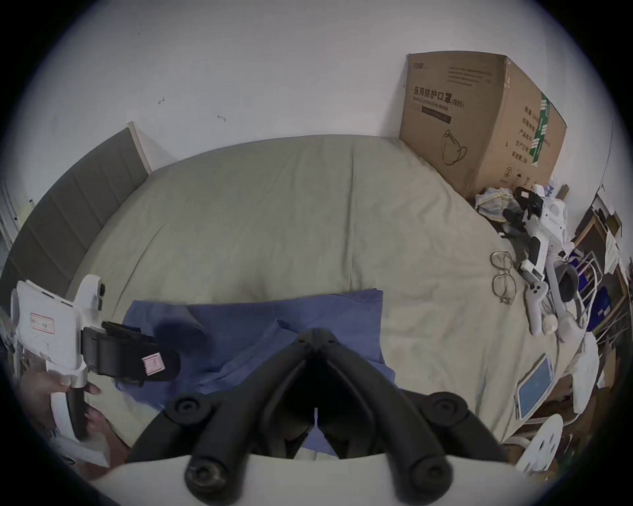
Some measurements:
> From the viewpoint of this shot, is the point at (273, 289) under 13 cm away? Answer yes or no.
no
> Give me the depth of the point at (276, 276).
29.7 cm
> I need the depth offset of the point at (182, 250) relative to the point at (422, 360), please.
13.8 cm
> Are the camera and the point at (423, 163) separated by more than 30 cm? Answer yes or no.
yes
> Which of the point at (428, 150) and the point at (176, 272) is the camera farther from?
the point at (428, 150)
